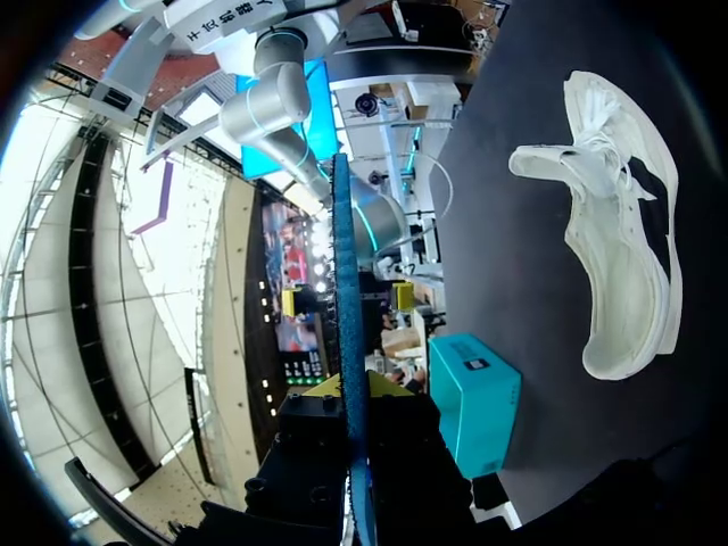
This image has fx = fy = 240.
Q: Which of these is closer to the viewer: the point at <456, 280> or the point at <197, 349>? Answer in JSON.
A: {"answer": "point at <456, 280>"}
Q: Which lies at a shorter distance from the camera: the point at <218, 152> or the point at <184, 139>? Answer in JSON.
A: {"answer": "point at <184, 139>"}
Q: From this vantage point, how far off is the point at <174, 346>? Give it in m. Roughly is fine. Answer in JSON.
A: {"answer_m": 3.9}
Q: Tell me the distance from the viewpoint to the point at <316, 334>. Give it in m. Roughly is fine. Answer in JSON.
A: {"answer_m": 6.6}
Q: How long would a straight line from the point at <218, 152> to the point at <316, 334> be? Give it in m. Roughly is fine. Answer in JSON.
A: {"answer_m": 5.4}
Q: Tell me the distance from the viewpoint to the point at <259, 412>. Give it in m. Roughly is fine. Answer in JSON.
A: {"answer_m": 5.4}
